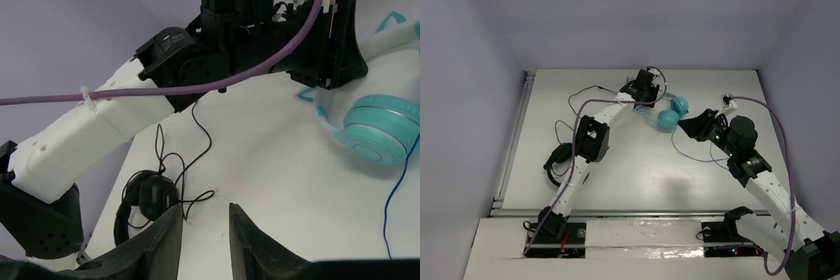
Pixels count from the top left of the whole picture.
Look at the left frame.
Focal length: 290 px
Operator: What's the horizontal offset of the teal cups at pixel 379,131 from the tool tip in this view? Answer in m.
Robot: 0.172 m to the right
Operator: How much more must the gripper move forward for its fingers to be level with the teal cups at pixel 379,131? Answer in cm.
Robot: Roughly 13.6 cm
